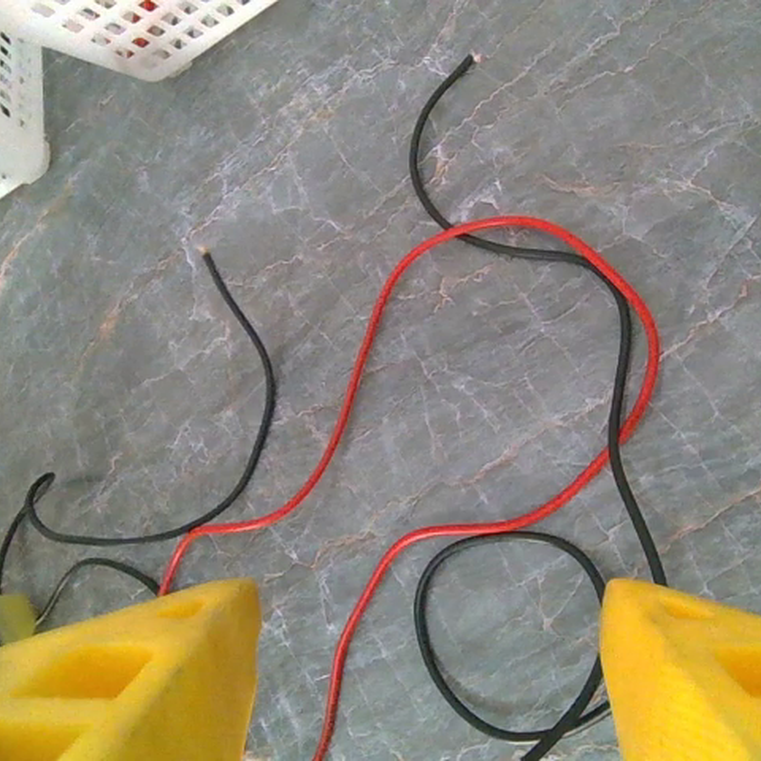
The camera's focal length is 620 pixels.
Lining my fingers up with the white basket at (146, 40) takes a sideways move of 13.6 cm left.
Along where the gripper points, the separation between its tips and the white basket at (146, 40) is 26.7 cm.
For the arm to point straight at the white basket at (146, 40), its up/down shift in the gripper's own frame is 8.8 cm up.
